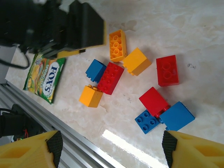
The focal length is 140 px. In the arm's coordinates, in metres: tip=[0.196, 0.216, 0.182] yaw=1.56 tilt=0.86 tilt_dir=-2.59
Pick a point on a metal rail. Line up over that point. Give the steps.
Metal rail: at (70, 140)
Spot straight below the gripper: (164, 126)
Error right in the image ≈ -0.236 m
Error up in the image ≈ -0.039 m
Image right, in the arm's axes = (cos(yaw), sin(yaw)) = (cos(1.56), sin(1.56)) = (0.011, 1.000)
Image up, in the arm's axes = (-sin(yaw), cos(yaw)) = (-1.000, 0.011)
Move = error right × image right + error up × image up = -0.236 × (0.011, 1.000) + (-0.039) × (-1.000, 0.011) = (0.036, -0.236) m
Target = tip + move = (0.196, 0.216) + (0.036, -0.236) = (0.232, -0.020) m
Distance to move = √(0.036² + (-0.236)²) = 0.239 m
Lined up to begin with (within 0.02 m)? 0.239 ≥ 0.02, so no
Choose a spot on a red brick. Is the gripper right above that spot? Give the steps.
Red brick: at (153, 101)
Spot straight below the gripper: (164, 126)
Error right in the image ≈ -0.007 m
Error up in the image ≈ 0.041 m
Image right, in the arm's axes = (cos(yaw), sin(yaw)) = (cos(1.56), sin(1.56)) = (0.011, 1.000)
Image up, in the arm's axes = (-sin(yaw), cos(yaw)) = (-1.000, 0.011)
Move = error right × image right + error up × image up = -0.007 × (0.011, 1.000) + 0.041 × (-1.000, 0.011) = (-0.041, -0.007) m
Target = tip + move = (0.196, 0.216) + (-0.041, -0.007) = (0.155, 0.209) m
Distance to move = √((-0.041)² + (-0.007)²) = 0.042 m
Lined up (within 0.02 m)? 0.042 ≥ 0.02, so no
